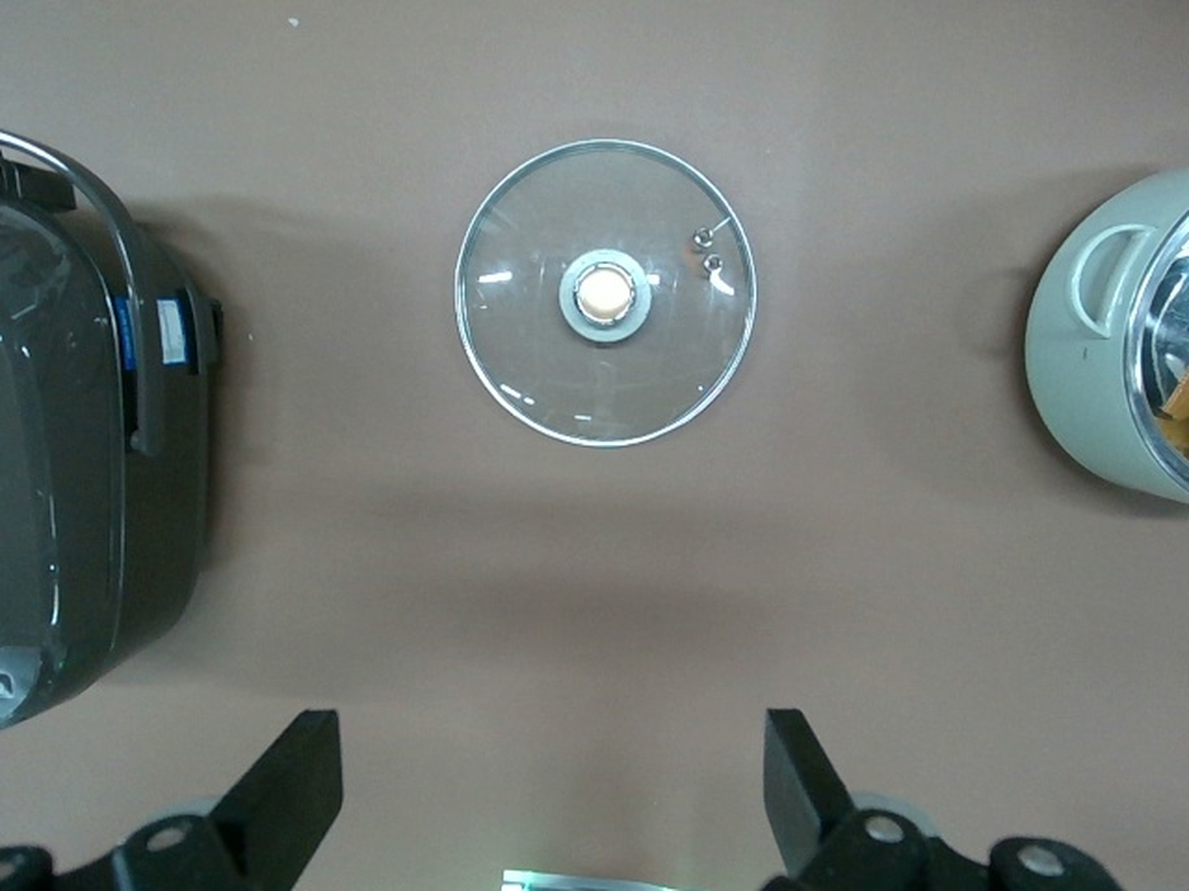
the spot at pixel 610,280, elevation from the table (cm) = 5.9
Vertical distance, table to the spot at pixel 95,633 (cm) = 16.2
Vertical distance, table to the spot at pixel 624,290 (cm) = 5.6
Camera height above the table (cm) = 59.1
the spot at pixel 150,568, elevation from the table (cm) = 11.6
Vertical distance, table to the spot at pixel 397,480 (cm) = 0.0
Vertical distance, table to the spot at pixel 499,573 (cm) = 0.0
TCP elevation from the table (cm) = 44.0
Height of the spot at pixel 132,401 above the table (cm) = 13.8
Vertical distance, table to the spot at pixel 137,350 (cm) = 14.2
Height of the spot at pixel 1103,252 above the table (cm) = 9.2
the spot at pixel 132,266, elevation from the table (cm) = 14.1
